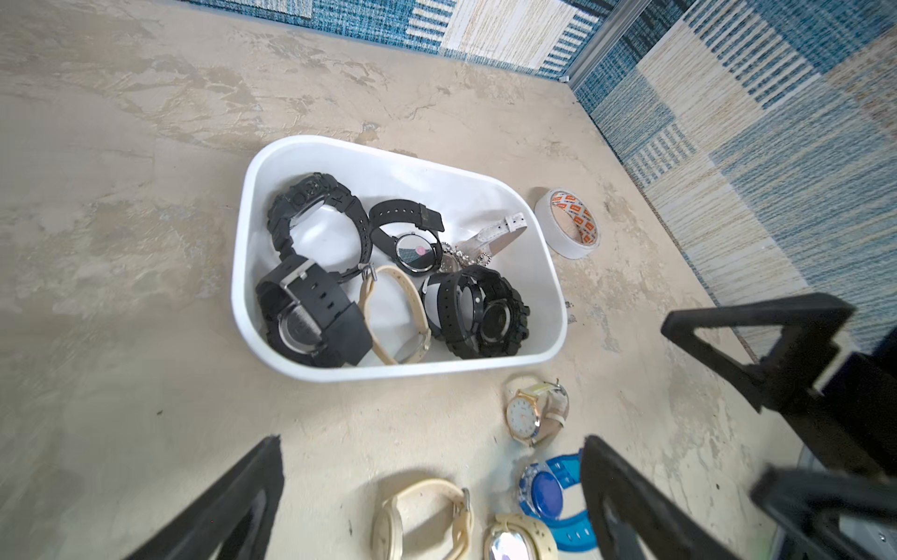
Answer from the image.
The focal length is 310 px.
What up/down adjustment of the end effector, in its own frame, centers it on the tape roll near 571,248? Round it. down 6 cm
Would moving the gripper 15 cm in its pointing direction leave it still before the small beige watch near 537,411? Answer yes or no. no
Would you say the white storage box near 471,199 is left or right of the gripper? right
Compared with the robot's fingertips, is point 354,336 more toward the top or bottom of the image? top
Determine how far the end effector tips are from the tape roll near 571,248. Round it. 35 cm
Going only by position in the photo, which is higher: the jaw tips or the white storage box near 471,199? the white storage box near 471,199
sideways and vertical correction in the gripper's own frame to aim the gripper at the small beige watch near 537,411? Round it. right 8 cm, then down 12 cm
